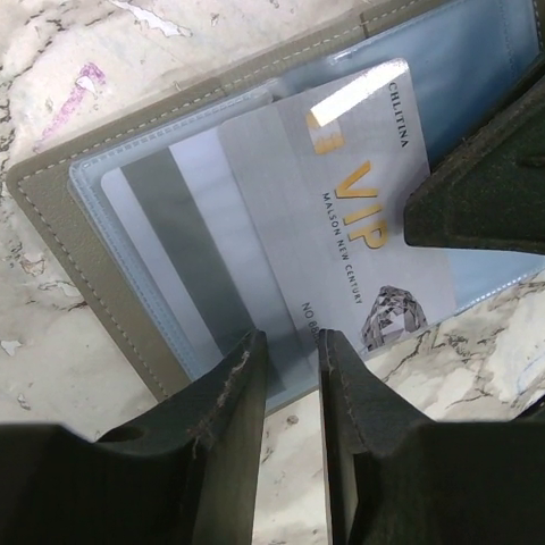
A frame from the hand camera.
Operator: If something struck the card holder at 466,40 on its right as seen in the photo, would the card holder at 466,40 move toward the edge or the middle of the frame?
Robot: the middle
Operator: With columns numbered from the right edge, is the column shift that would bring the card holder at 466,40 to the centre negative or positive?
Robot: positive
